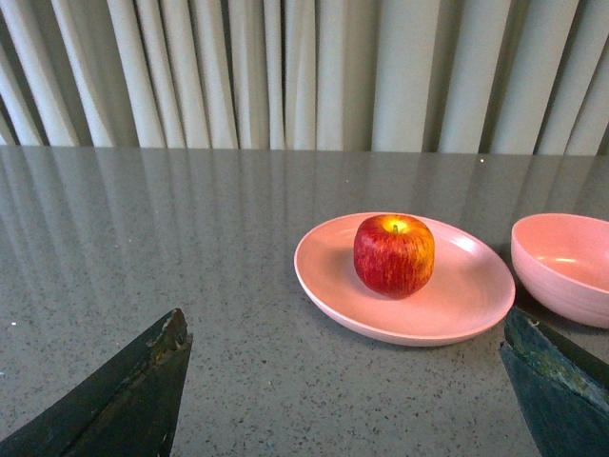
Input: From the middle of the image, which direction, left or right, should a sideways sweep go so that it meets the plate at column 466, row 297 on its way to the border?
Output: Right.
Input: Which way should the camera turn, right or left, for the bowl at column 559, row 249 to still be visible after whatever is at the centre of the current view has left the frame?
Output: Right.
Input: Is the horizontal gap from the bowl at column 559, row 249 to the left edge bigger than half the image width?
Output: Yes.
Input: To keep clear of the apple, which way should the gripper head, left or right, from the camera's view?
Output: Left.
